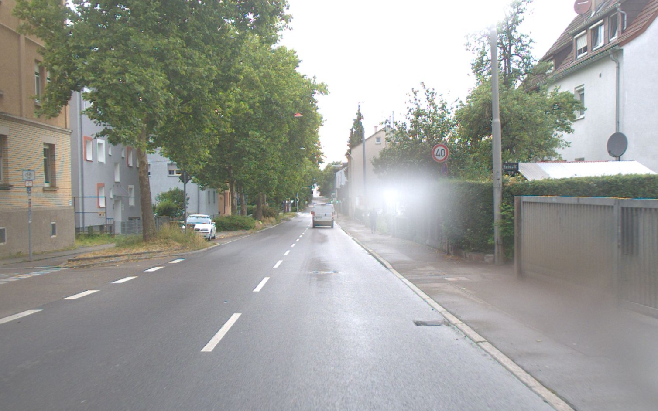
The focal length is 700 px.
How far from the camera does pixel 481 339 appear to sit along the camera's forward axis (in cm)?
860

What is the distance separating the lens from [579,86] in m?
30.0

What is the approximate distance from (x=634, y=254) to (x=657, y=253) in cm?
67

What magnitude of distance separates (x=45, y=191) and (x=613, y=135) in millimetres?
22944

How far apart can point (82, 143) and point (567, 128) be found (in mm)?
28826

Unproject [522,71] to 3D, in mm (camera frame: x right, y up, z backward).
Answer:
(7457, 4945, -27126)

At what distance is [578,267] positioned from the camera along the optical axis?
12299mm

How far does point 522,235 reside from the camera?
15.7 meters

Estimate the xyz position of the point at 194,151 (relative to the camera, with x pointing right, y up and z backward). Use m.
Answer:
(-6.01, 2.29, -31.63)

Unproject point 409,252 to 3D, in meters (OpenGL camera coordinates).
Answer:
(2.91, -1.62, -25.57)

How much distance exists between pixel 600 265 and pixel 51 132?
25.6 m

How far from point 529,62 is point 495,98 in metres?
7.93

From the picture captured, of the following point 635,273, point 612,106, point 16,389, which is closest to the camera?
point 16,389

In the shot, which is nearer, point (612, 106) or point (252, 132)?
point (612, 106)

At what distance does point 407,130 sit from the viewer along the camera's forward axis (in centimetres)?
3309

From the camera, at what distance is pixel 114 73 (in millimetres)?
20504

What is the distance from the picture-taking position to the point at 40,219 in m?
29.0

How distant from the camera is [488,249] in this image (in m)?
19.8

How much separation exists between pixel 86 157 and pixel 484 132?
1045 inches

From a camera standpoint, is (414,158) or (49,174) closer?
(49,174)

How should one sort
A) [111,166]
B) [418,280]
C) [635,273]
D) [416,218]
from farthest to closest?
[111,166] → [416,218] → [418,280] → [635,273]

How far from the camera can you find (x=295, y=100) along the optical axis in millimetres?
50476

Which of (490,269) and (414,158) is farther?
(414,158)
